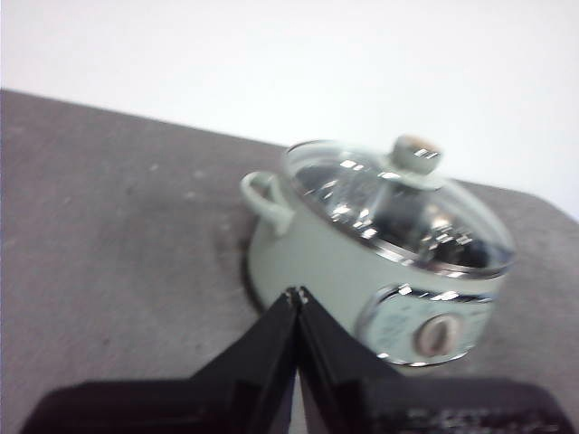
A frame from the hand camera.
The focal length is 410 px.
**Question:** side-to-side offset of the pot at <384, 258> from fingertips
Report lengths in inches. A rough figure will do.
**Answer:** 3 in to the right, approximately.

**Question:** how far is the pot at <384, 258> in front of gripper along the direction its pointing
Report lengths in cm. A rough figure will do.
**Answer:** 16 cm or so.

